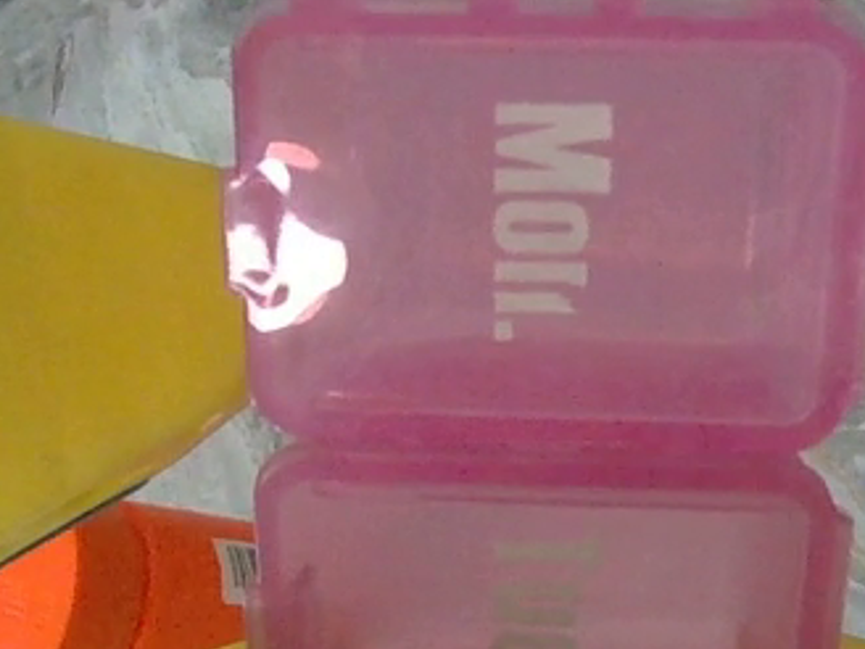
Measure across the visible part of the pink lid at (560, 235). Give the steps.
Actual size ≈ 2.9 cm
Opposite edges: (560, 1), (560, 441)
Size in the image = 441 − 1 = 440 px
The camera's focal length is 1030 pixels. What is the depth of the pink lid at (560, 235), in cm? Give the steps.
Distance from the camera = focal length × actual size / size in the image = 1030 × 2.9 / 440 = 6.8 cm
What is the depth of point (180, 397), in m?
0.087
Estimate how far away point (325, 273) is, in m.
0.066
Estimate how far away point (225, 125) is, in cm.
44.2
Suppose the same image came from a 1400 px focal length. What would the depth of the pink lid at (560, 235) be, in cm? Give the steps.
Distance from the camera = focal length × actual size / size in the image = 1400 × 2.9 / 440 = 9.2 cm
